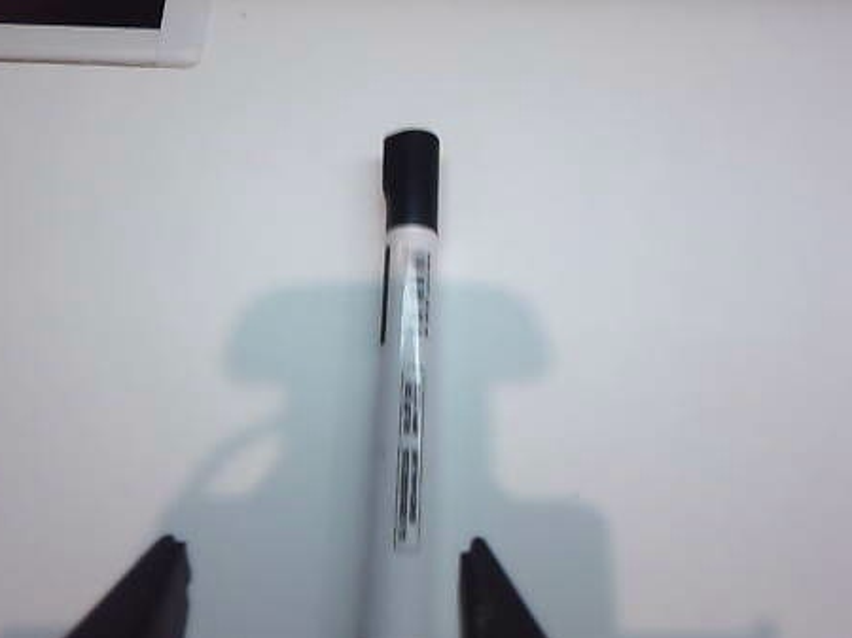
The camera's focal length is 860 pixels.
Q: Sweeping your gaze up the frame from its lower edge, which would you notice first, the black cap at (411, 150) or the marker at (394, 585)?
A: The marker
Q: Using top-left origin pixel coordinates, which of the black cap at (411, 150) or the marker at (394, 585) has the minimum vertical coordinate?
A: The black cap
